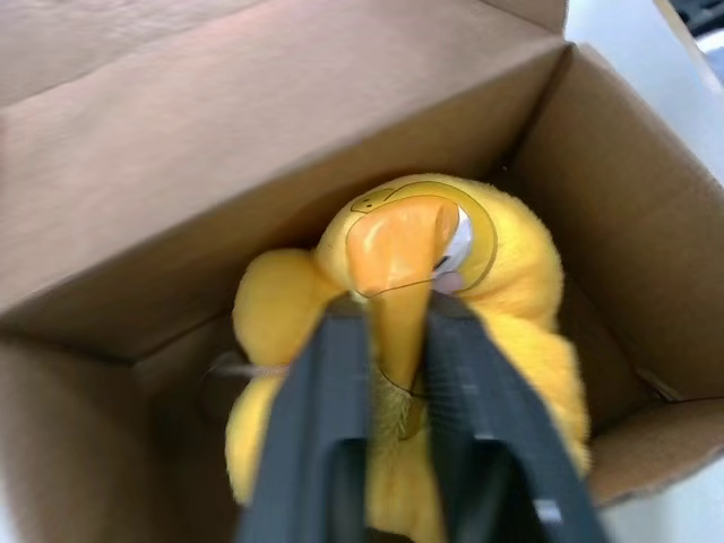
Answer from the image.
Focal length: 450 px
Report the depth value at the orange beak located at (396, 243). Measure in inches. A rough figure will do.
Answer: 4 in
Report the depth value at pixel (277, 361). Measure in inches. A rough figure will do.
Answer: 4 in
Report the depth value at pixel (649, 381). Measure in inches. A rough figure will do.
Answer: 5 in
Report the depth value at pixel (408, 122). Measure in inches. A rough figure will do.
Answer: 4 in
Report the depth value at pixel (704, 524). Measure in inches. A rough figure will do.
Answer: 4 in
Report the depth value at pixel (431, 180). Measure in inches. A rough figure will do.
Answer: 4 in
